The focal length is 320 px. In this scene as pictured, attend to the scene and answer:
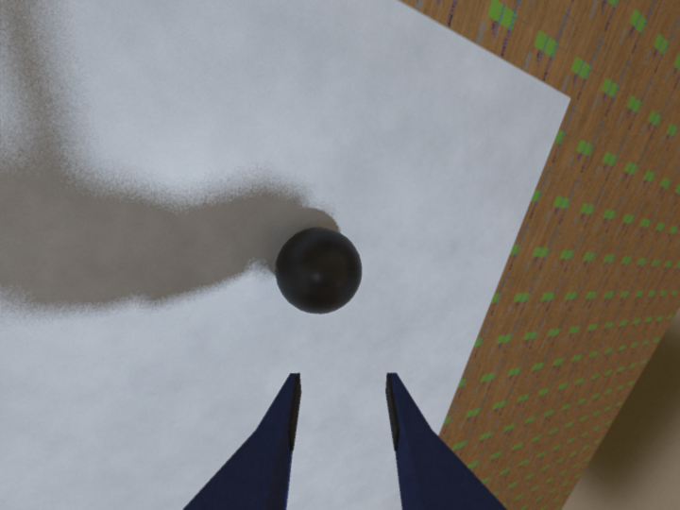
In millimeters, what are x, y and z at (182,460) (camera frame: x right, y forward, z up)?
(-123, 253, -161)

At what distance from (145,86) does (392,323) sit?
0.254 meters

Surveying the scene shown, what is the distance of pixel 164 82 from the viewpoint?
164mm

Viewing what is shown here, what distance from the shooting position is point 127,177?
0.171 m

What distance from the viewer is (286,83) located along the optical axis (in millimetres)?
190

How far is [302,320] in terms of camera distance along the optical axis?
0.257 metres

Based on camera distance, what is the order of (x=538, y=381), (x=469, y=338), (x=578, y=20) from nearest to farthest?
(x=469, y=338) < (x=578, y=20) < (x=538, y=381)

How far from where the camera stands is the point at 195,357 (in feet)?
0.742

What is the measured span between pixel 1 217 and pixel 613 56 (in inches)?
80.34

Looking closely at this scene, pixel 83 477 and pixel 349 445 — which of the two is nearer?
pixel 83 477

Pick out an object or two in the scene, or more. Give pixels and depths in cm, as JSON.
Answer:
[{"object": "ball", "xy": [318, 270], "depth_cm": 18.4}]

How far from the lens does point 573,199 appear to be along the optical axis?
1679mm

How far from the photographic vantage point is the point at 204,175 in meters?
0.187

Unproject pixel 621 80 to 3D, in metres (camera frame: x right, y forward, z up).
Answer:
(1.313, 1.505, 0.811)

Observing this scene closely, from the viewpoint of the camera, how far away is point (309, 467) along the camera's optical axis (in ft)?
1.074

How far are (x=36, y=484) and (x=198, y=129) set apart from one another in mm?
248

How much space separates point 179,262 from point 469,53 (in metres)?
0.251

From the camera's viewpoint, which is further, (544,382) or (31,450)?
(544,382)
